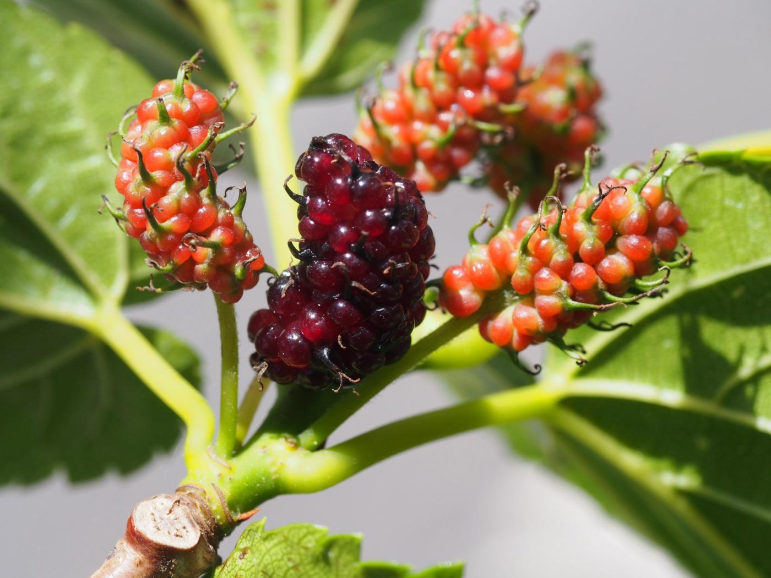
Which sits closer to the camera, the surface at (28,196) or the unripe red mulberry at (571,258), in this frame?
the unripe red mulberry at (571,258)
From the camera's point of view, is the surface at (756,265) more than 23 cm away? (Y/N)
N
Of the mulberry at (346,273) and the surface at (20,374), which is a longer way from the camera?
the surface at (20,374)
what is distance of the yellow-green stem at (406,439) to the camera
around 11.5 cm
